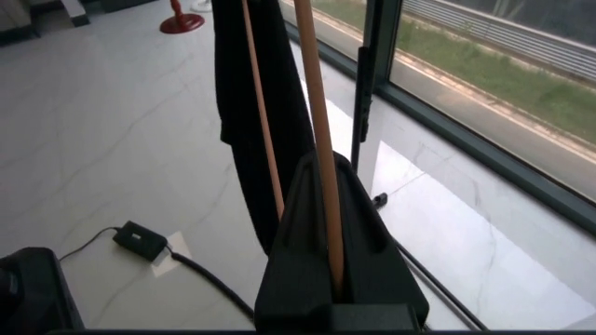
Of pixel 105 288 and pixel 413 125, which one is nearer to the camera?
pixel 105 288

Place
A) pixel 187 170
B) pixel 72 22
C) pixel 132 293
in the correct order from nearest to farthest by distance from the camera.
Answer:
pixel 132 293
pixel 187 170
pixel 72 22

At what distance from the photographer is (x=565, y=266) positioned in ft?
3.32

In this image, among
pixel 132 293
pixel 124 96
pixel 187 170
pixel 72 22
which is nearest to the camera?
pixel 132 293

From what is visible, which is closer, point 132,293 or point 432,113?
point 132,293

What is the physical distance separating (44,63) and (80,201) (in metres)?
1.54

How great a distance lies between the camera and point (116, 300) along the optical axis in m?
1.05

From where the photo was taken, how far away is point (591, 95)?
95.4 cm

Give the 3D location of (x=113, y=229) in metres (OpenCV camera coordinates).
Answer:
(-0.762, 0.255, 1.232)

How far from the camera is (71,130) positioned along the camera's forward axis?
5.458 ft

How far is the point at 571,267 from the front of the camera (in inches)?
39.71

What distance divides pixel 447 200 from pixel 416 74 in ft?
2.20

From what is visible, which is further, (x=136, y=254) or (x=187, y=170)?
(x=187, y=170)

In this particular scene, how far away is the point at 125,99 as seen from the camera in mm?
1803

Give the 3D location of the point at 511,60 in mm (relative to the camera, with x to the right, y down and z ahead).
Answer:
(798, -399, 1100)

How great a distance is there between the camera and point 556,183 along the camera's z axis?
1.16 meters

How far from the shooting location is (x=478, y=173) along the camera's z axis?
128.7cm

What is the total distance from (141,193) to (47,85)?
1.36 m

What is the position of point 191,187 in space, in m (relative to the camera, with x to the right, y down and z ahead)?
(-0.474, 0.087, 1.347)

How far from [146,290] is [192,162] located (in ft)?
1.99

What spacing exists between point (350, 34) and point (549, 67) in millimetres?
1021

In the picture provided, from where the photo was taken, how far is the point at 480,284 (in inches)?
39.67

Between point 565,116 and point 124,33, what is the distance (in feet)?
9.26
